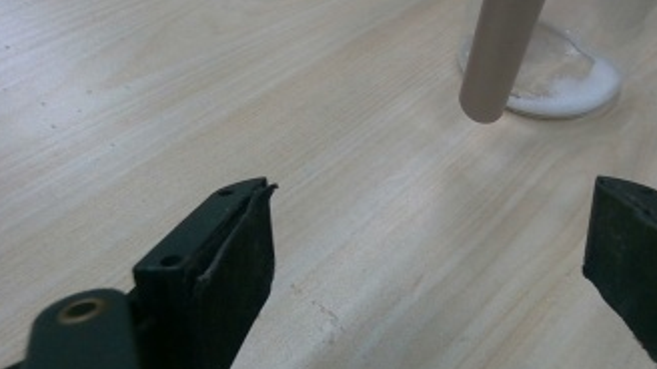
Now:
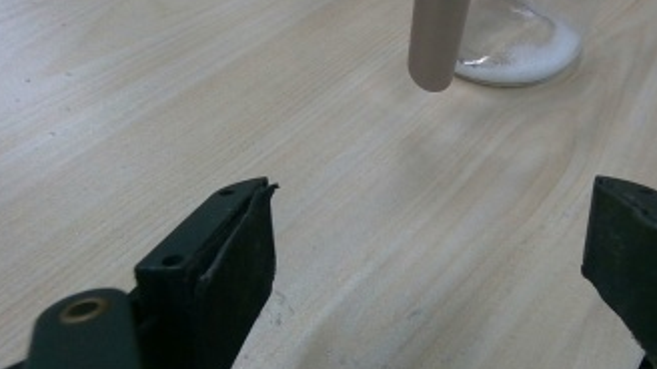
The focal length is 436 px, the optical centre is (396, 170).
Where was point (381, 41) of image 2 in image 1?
[425, 67]
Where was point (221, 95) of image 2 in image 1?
[272, 114]
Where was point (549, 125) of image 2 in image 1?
[590, 158]
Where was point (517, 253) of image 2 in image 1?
[562, 285]
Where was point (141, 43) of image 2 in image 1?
[195, 59]
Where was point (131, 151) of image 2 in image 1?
[187, 165]
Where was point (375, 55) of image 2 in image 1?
[420, 81]
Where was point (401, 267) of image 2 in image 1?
[449, 293]
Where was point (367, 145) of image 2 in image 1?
[414, 170]
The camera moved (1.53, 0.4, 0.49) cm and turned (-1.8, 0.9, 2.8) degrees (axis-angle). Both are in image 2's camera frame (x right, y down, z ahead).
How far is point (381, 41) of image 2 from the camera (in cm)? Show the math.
Same point in image 1: (425, 67)
Lens distortion: small
Corrected for the turn = (425, 67) rotated by (1.8, -0.9, -2.8) degrees = (413, 51)
Shift in x = 413 − 381 = 32 px
Pixels from centre = 413 − 396 = 17 px
Depth = (focal length × move right − pixels from centre × move ahead) ÷ shift = (436 × 1.53 − 17 × 0.49) ÷ 32 = (667.08 − 8.33) ÷ 32 = 658.75 ÷ 32 = 20.6 cm
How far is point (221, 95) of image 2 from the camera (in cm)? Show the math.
Same point in image 1: (272, 114)
Lens distortion: small
Corrected for the turn = (272, 114) rotated by (1.8, -0.9, -2.8) degrees = (261, 106)
Shift in x = 261 − 221 = 40 px
Pixels from centre = 261 − 396 = -135 px
Depth = (focal length × move right − pixels from centre × move ahead) ÷ shift = (436 × 1.53 − (-135) × 0.49) ÷ 40 = (667.08 − (-66.15)) ÷ 40 = 733.23 ÷ 40 = 18.3 cm
